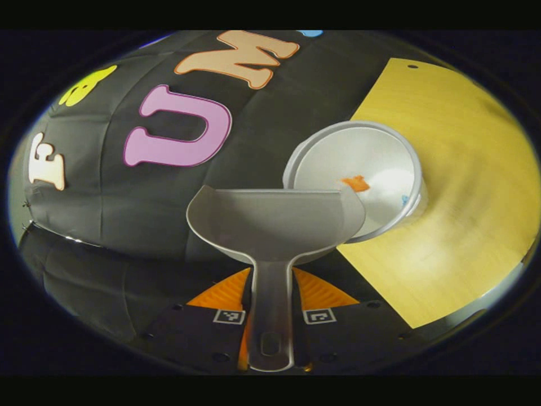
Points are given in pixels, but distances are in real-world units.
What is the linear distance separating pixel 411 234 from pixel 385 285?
14.5cm

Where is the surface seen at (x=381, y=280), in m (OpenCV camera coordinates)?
(0.263, 0.207, 0.329)

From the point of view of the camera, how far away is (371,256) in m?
0.376

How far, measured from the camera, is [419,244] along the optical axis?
27.7cm

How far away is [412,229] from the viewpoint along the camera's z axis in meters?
0.302

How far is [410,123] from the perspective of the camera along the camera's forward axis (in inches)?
12.87

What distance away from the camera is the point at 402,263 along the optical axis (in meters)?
0.300

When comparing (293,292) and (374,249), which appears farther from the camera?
(374,249)

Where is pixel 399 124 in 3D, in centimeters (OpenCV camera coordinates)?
(35.6, -25.1, 36.0)

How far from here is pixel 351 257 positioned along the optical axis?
42.5 centimetres

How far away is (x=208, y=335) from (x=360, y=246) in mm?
447

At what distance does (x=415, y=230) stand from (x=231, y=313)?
40.3 centimetres

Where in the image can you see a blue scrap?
(403, 198)

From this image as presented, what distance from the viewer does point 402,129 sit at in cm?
35.2

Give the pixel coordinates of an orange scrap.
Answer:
(356, 182)

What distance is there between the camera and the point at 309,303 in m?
0.083

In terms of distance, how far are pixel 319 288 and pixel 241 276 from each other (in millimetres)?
55
